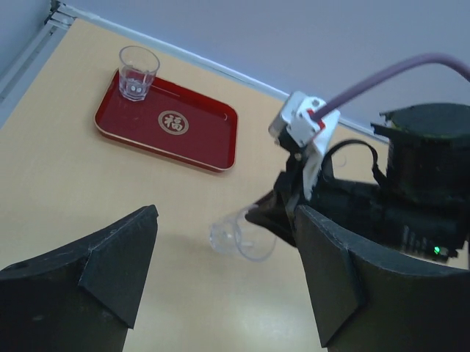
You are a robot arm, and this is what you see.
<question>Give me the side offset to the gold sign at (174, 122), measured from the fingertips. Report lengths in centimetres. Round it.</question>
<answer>Left: 11 centimetres.</answer>
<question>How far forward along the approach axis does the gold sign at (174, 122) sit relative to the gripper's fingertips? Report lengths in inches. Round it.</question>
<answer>13 inches.</answer>
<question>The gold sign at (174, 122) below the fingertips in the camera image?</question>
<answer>No.</answer>
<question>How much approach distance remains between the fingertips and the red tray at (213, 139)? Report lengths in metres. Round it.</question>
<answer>0.32 metres.</answer>
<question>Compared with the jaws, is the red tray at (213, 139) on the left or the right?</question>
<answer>Left.</answer>
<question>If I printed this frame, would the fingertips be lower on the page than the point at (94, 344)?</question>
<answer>No.</answer>
